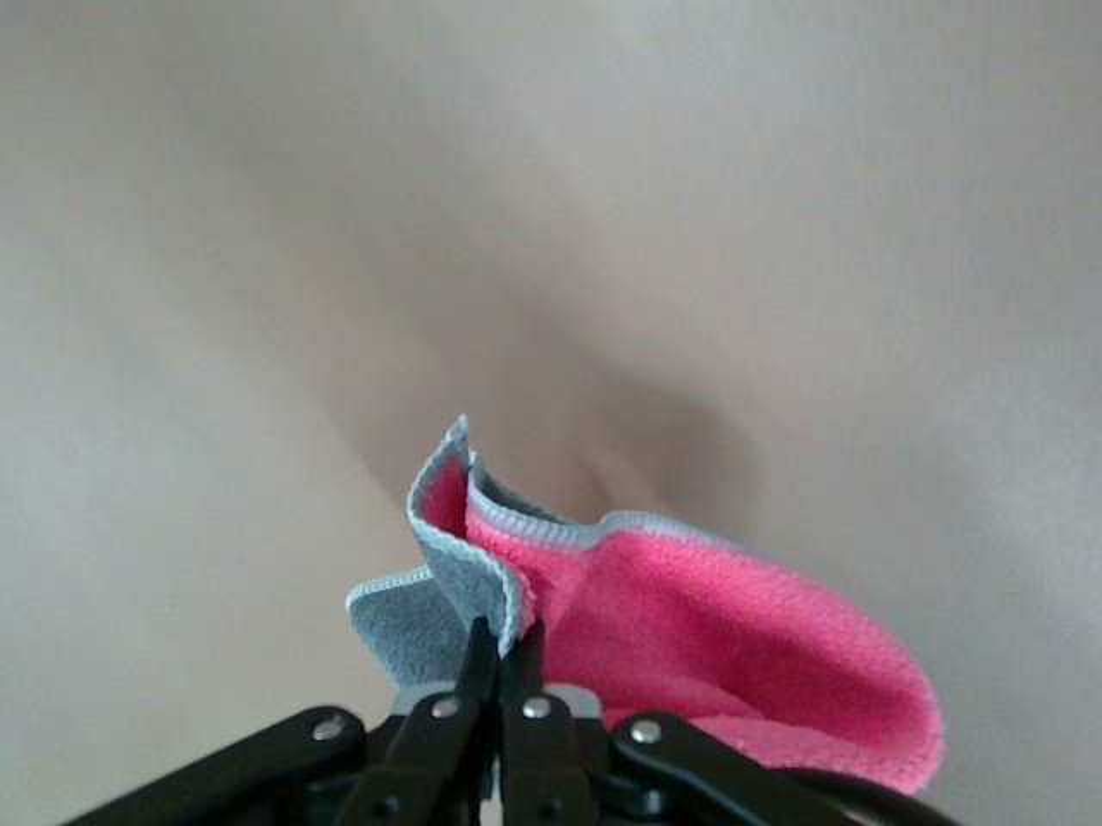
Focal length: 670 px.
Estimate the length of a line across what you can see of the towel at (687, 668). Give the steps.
Real span ≈ 12.3 cm
Endpoints: (420, 546), (927, 779)
Span in pixels = √((927 − 420)² + (779 − 546)²) = 558 px
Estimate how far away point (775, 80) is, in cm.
23.7
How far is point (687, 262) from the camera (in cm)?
26.2
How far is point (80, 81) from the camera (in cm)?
32.8
